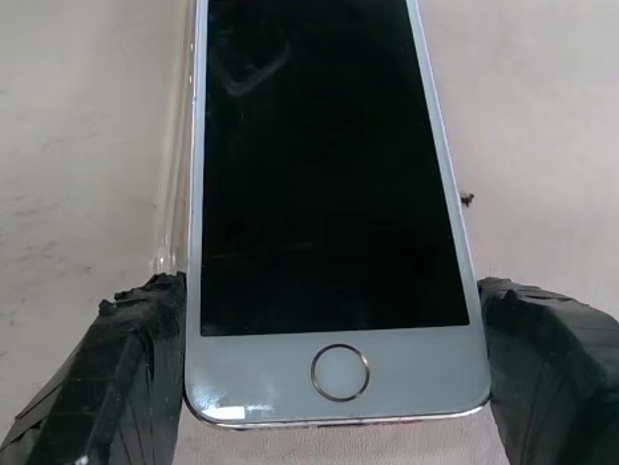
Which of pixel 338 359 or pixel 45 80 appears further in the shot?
pixel 45 80

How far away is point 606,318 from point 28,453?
7.6cm

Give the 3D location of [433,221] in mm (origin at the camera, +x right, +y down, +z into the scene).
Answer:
(24, -2, 106)

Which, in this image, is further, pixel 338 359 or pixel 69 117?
pixel 69 117

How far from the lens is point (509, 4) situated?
0.163m

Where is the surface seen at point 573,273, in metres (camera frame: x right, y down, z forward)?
(0.065, 0.010, 0.133)

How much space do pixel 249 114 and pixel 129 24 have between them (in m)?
0.051

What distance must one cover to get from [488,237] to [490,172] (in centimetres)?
1.9

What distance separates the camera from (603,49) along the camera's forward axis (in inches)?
6.36

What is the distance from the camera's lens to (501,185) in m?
0.140

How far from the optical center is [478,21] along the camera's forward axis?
159 mm

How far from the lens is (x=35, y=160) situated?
124mm

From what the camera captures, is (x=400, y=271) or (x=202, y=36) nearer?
(x=400, y=271)

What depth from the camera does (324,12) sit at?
132mm

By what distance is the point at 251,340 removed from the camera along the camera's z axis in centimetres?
9.3

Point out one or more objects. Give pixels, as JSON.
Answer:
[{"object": "white smartphone", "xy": [326, 190]}]

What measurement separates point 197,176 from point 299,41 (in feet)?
0.142

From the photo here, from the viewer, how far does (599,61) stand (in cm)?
16.0
